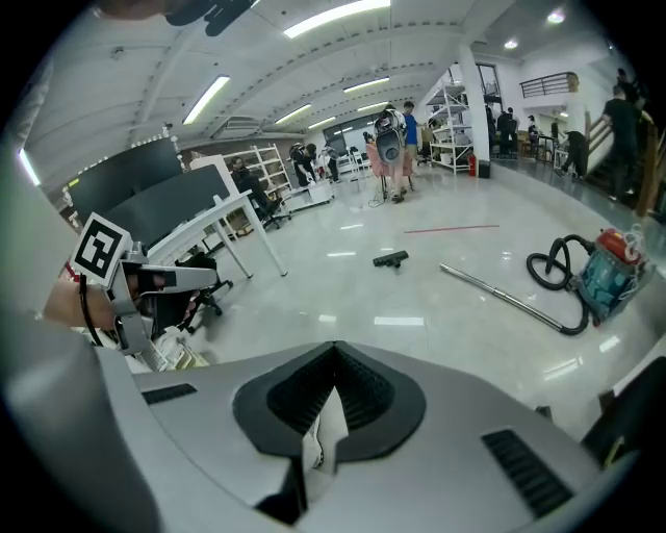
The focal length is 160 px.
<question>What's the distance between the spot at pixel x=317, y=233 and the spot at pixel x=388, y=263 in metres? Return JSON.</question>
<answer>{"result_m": 1.10}</answer>
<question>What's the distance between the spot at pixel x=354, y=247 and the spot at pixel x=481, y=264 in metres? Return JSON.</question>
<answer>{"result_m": 0.99}</answer>
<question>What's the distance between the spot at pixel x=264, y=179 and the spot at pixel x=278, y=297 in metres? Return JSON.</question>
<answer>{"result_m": 4.37}</answer>
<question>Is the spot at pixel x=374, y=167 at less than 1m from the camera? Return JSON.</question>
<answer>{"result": false}</answer>
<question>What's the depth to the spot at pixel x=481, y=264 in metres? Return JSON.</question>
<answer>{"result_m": 0.80}</answer>
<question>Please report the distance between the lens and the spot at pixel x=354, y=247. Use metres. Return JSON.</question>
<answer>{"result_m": 1.40}</answer>
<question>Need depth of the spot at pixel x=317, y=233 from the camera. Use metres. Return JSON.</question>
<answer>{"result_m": 1.91}</answer>
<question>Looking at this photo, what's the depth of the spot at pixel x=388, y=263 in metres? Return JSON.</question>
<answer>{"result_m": 1.07}</answer>
